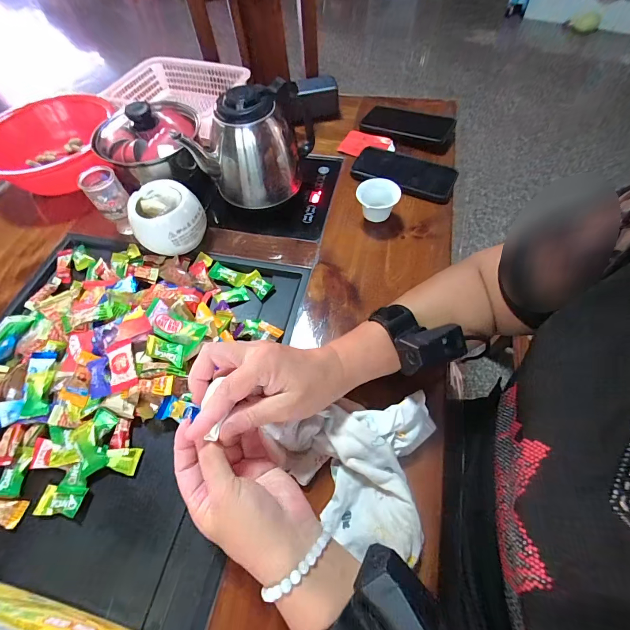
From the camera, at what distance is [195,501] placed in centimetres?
26.8

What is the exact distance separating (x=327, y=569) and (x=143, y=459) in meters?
0.234

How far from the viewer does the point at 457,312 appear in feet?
1.136

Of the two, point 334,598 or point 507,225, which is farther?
point 507,225

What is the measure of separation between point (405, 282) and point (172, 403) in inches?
12.89

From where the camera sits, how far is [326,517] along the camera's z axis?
12.28 inches

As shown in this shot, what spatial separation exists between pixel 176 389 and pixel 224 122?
1.132 feet

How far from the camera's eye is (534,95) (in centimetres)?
214.1

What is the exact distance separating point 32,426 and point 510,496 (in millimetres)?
482

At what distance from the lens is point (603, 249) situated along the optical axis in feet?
0.994

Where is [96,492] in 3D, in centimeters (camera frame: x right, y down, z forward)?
(-22.6, 18.4, 34.6)

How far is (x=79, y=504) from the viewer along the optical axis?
0.339m

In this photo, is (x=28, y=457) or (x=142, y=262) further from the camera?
(x=142, y=262)

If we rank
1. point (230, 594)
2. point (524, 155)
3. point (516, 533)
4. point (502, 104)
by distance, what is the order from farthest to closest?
1. point (502, 104)
2. point (524, 155)
3. point (230, 594)
4. point (516, 533)

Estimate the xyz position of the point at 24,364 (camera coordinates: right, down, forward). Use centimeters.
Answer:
(-34.6, 5.9, 39.7)

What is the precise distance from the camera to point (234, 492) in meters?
0.247

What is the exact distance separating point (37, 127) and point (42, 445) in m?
0.548

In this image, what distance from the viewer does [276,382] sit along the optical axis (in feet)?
0.905

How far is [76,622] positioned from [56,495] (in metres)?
0.120

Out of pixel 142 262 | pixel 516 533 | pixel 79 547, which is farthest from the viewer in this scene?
pixel 142 262

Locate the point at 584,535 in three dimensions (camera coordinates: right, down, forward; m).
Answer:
(0.161, 0.132, 0.199)

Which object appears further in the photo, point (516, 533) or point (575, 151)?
point (575, 151)

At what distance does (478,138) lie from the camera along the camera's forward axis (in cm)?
182.9
